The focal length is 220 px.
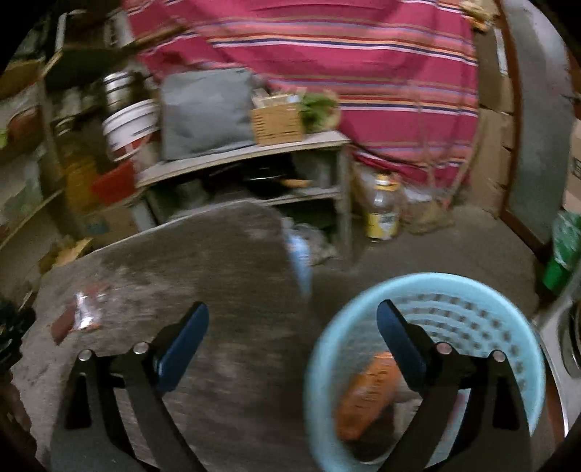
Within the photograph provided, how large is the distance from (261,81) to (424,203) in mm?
1092

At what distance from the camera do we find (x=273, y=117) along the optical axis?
2.101 ft

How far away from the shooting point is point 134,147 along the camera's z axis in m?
0.768

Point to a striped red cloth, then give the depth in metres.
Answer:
(345, 73), 0.809 metres

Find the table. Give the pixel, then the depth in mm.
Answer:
(218, 272), 292 mm

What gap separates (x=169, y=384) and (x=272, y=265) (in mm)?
239

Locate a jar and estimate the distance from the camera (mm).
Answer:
[383,207], 963 mm

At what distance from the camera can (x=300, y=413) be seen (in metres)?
0.136

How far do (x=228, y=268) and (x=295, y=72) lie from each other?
947mm

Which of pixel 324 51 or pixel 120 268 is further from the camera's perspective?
pixel 324 51

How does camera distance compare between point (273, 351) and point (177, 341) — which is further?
point (273, 351)

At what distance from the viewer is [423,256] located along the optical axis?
36.58 inches

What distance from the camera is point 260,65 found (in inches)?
30.99

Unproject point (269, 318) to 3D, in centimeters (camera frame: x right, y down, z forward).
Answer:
(-2.3, 8.2, 22.1)

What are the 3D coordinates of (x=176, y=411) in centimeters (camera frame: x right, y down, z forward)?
(-10.7, 16.1, 14.1)

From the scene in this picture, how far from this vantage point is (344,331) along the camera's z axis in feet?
0.627

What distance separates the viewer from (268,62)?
0.775 metres

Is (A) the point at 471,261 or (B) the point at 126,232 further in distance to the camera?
(A) the point at 471,261

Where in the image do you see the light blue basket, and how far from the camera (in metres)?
(429, 287), 0.222 metres

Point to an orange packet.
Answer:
(370, 396)

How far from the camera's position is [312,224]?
1018mm

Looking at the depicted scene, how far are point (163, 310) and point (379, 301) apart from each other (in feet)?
0.869
